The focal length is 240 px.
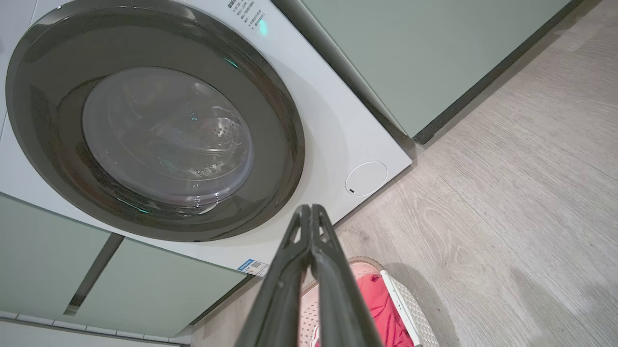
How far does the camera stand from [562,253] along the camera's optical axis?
0.35 m

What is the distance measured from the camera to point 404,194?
0.61m

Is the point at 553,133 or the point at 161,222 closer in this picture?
the point at 553,133

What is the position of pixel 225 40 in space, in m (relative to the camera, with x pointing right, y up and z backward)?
(-0.118, 0.194, -0.341)

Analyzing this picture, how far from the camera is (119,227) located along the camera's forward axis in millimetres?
513

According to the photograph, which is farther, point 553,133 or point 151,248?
point 151,248

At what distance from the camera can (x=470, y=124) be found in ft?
1.88

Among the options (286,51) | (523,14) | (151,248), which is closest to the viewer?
(286,51)

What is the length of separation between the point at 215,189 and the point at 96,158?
0.23m

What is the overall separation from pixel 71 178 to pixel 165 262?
345mm

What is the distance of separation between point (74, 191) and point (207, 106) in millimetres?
314

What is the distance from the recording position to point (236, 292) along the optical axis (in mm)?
934

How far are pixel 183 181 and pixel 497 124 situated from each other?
728mm

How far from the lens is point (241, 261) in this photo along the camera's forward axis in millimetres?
717

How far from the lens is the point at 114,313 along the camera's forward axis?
2.525 ft

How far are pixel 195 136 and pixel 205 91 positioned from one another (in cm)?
10.8

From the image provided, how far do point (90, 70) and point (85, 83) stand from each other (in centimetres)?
2.7

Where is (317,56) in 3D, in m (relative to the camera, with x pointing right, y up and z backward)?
(0.019, 0.205, -0.414)

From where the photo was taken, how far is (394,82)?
1.575ft

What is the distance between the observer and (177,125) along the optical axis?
1.506ft

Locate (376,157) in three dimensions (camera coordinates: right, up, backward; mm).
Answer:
(170, 37, -571)

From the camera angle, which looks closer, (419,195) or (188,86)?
(188,86)

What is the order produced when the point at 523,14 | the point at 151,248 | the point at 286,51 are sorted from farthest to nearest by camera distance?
the point at 151,248, the point at 523,14, the point at 286,51
